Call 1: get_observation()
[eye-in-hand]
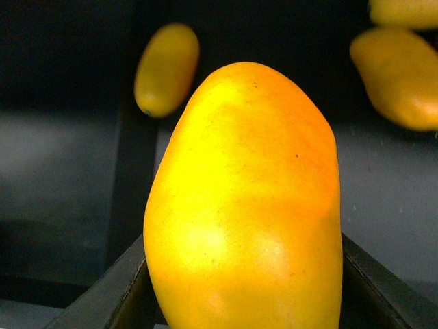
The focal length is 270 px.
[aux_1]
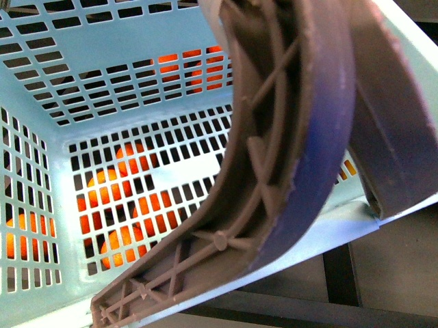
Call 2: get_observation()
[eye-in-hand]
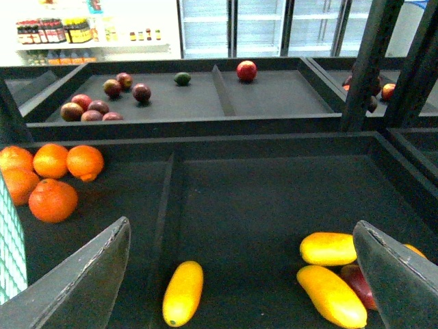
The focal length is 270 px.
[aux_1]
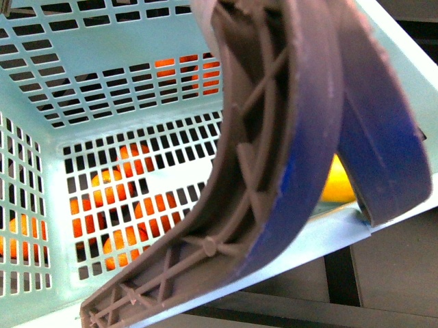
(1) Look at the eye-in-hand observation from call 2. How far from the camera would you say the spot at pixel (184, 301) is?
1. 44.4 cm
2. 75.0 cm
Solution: 1. 44.4 cm
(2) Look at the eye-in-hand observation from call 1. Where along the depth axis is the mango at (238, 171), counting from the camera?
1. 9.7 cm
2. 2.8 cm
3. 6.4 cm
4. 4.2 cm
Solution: 3. 6.4 cm
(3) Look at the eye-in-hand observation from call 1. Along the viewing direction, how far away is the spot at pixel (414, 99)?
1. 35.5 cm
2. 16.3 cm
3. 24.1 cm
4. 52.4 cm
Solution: 3. 24.1 cm
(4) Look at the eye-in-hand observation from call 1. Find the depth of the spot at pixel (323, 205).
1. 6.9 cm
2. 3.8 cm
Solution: 1. 6.9 cm
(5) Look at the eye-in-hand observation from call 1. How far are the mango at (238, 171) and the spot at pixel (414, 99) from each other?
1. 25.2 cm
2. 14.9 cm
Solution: 1. 25.2 cm
